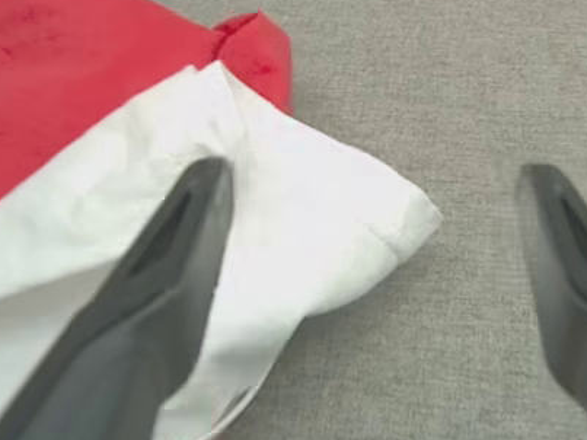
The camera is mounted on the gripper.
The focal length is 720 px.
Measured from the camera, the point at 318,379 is 19.2 cm away.
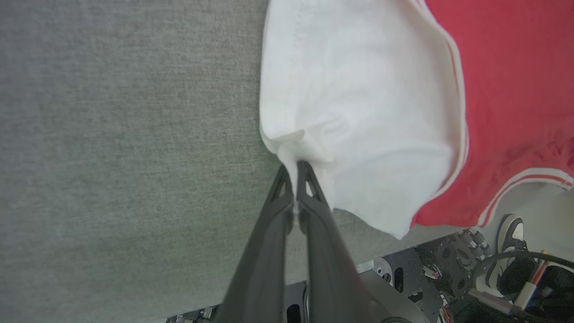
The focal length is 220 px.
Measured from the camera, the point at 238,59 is 9.8 cm away.
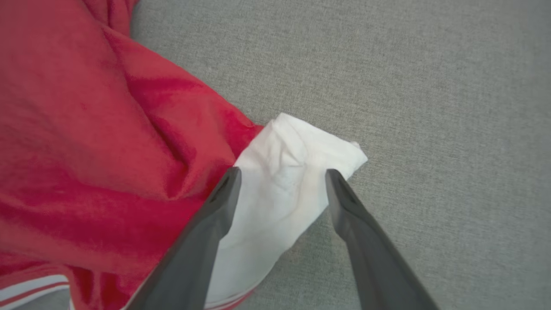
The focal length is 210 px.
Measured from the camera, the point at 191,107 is 12.6 cm away.
